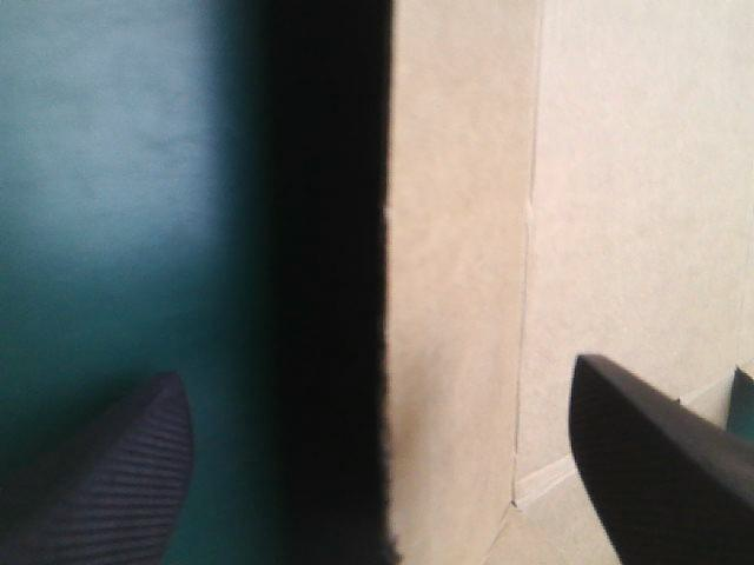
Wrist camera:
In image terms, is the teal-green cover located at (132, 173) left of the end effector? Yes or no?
yes
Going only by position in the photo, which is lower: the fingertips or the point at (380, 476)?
the point at (380, 476)
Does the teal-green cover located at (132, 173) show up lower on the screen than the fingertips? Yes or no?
no
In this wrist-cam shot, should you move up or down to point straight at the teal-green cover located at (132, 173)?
up
